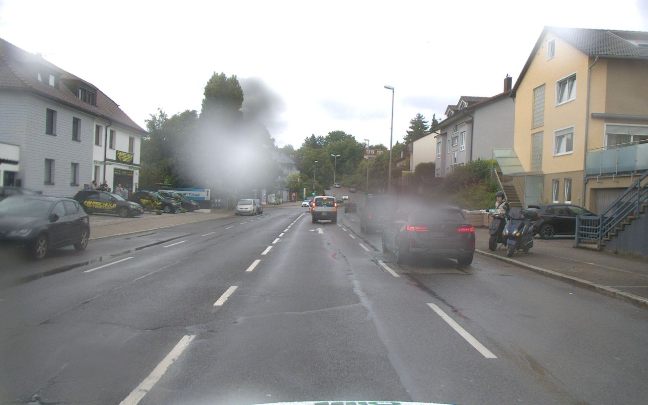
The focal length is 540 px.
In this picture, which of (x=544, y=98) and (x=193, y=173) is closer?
(x=544, y=98)

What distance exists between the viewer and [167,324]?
22.3 ft

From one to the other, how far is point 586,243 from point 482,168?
70.5 feet

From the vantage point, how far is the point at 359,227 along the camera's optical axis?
32362 mm

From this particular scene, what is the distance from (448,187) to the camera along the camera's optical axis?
39977 mm

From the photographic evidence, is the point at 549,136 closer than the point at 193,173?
Yes

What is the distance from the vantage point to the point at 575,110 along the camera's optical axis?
29478 mm

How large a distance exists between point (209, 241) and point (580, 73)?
2160cm

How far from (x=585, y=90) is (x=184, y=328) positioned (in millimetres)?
27559

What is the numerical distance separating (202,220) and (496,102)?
27.9 meters

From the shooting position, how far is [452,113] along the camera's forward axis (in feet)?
190

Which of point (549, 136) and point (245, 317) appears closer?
point (245, 317)

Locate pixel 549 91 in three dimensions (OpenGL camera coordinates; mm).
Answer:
(13328, 6199, -32981)

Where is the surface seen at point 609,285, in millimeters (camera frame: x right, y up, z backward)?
(4990, -1466, -9701)

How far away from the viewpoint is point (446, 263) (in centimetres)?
1268

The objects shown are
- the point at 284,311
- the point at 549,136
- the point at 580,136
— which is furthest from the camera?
the point at 549,136

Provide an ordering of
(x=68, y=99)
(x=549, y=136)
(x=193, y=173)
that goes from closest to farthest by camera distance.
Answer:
(x=549, y=136) < (x=68, y=99) < (x=193, y=173)

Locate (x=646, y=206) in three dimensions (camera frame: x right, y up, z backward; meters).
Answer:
(8.71, -0.20, -14.95)

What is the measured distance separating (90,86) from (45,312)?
147ft

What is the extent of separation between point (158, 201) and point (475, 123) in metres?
28.1

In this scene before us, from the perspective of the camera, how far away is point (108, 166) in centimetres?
4168

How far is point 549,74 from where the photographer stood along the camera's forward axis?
3305 centimetres

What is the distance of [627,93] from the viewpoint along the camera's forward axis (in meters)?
28.3
